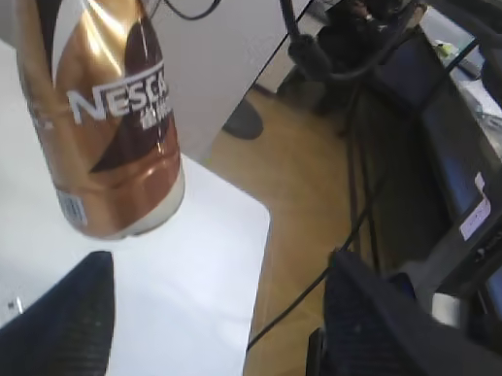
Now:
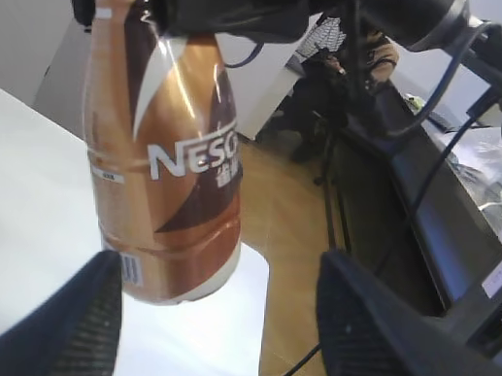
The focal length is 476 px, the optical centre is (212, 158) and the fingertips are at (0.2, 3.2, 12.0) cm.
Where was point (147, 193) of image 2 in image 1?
[74, 137]
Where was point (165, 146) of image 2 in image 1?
[83, 91]
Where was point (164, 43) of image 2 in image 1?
out of view
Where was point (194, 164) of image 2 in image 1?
[114, 108]
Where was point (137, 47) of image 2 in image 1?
[50, 0]
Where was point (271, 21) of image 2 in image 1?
out of view
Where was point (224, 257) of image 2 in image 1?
[162, 194]
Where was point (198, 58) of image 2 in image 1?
[111, 7]
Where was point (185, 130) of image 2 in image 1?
[100, 76]
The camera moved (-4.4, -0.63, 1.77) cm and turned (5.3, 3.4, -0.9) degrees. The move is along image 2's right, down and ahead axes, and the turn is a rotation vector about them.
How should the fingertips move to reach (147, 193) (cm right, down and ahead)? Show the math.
Match in image 1: (74, 137)
Lens distortion: small
Without the rotation = (74, 137) rotated by (-5.3, -3.4, 0.9) degrees = (43, 179)
Disparity in x = 43 − 147 = -104 px
Pixels from centre = 43 − 212 = -169 px
Depth = (focal length × move right − pixels from centre × move ahead) ÷ disparity = (476 × (-4.4) − (-169) × 1.77) ÷ (-104) = (-2094.4 − (-299.13)) ÷ (-104) = -1795.27 ÷ (-104) = 17.3 cm
Right of the camera = (x − centre x) × depth ÷ focal length = (147 − 212) × 17.3 ÷ 476 = -2.4 cm
Down from the camera = (y − centre y) × depth ÷ focal length = (193 − 158) × 17.3 ÷ 476 = 1.3 cm
Offset = (right, down, depth) − fingertips = (-2.4, 1.3, 17.3) − (0.2, 3.2, 12.0) = (-2.6, -1.9, 5.3) cm
Would closing now pinch that exact spot? no
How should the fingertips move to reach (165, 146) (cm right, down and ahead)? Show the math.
Match in image 1: (83, 91)
Lens distortion: small
Without the rotation = (83, 91) rotated by (-5.3, -3.4, 0.9) degrees = (54, 132)
Disparity in x = 54 − 165 = -111 px
Pixels from centre = 54 − 212 = -158 px
Depth = (focal length × move right − pixels from centre × move ahead) ÷ disparity = (476 × (-4.4) − (-158) × 1.77) ÷ (-111) = (-2094.4 − (-279.66)) ÷ (-111) = -1814.74 ÷ (-111) = 16.3 cm
Right of the camera = (x − centre x) × depth ÷ focal length = (165 − 212) × 16.3 ÷ 476 = -1.6 cm
Down from the camera = (y − centre y) × depth ÷ focal length = (146 − 158) × 16.3 ÷ 476 = -0.4 cm
Offset = (right, down, depth) − fingertips = (-1.6, -0.4, 16.3) − (0.2, 3.2, 12.0) = (-1.8, -3.6, 4.3) cm
Would closing now pinch that exact spot? no
